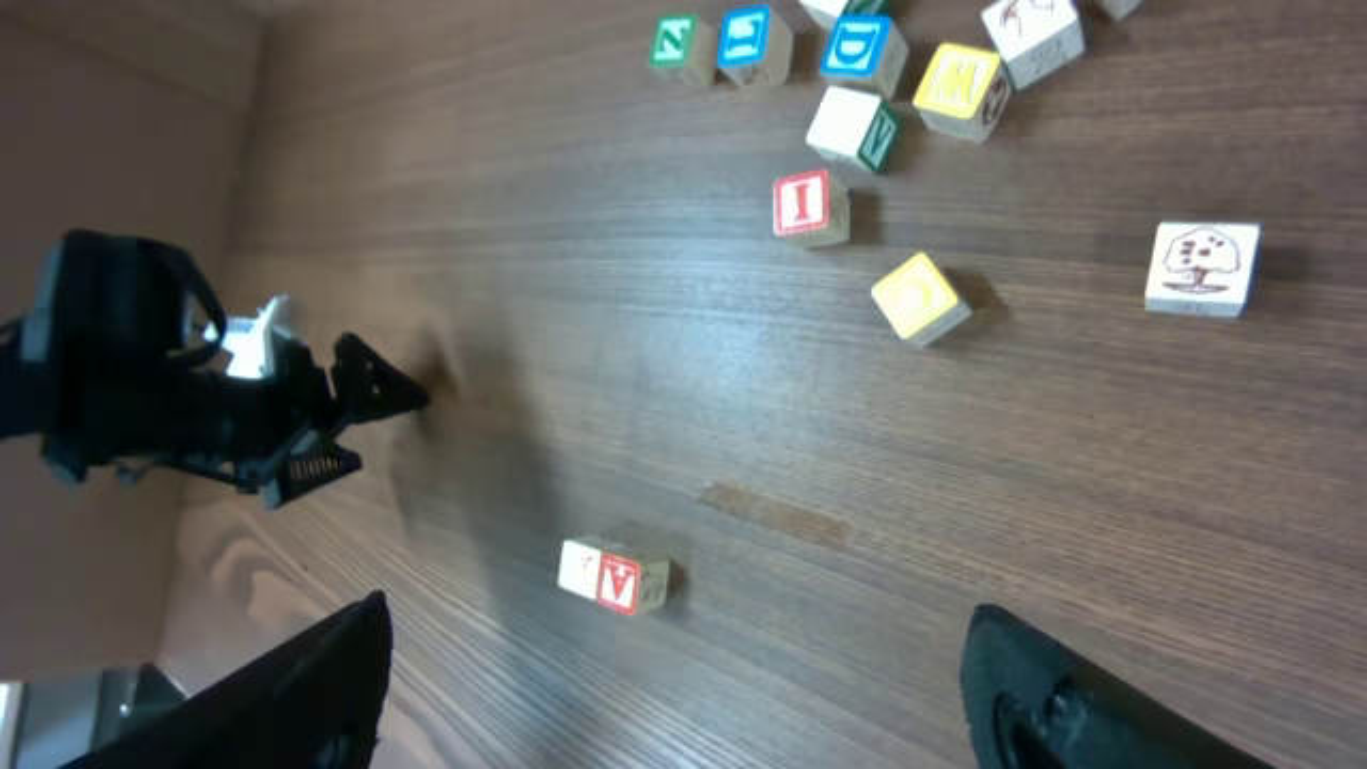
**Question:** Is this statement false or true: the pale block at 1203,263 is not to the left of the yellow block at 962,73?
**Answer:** true

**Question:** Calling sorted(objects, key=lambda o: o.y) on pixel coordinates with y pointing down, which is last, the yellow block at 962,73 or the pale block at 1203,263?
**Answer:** the pale block

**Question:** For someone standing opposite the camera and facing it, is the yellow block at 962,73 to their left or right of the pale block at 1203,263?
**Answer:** right

